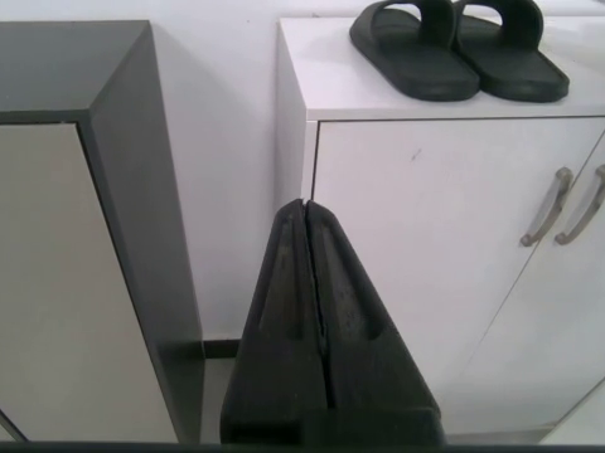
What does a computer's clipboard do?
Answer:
It temporarily holds copied or cut content so it can be pasted elsewhere.
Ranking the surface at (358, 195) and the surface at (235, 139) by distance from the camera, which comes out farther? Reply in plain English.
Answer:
The surface at (235, 139).
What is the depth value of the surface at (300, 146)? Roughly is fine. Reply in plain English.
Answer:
Looks like 0.39 m.
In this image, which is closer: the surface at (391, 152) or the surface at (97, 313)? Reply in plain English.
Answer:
Looks like the surface at (391, 152).
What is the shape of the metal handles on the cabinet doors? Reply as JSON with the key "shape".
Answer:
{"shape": "curved bar"}
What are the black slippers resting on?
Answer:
The black slippers are on top of the white cabinet.
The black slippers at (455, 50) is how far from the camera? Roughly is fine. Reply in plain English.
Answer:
That's 0.41 m.
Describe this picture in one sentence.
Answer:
A black two-fingered gripper points toward the gap between a grey cabinet and a white cabinet with a pair of black slippers on top.
